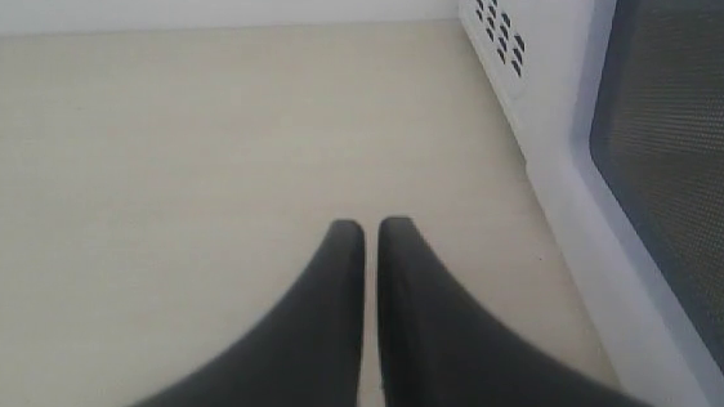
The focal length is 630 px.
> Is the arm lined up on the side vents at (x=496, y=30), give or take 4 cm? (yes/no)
no
